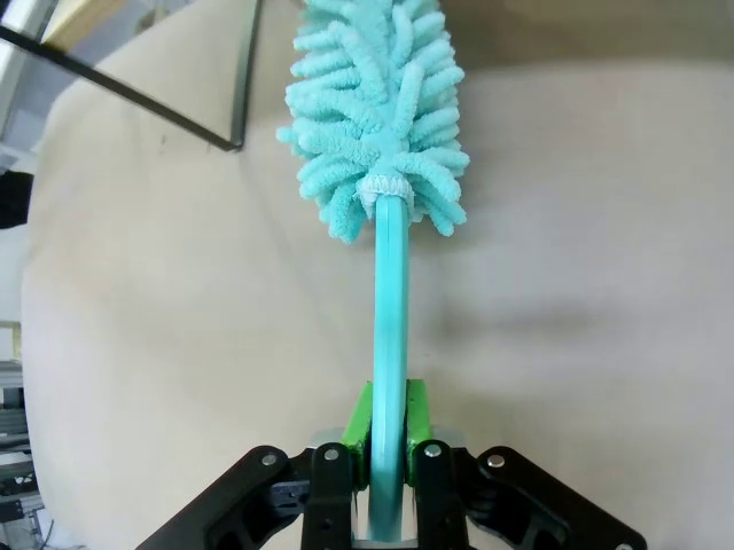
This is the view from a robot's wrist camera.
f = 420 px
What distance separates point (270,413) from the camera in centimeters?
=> 26.5 centimetres
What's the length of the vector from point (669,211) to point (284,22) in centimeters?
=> 30.7 centimetres
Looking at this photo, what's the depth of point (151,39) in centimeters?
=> 39.2 centimetres
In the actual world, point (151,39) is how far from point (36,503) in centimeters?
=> 207.3 centimetres
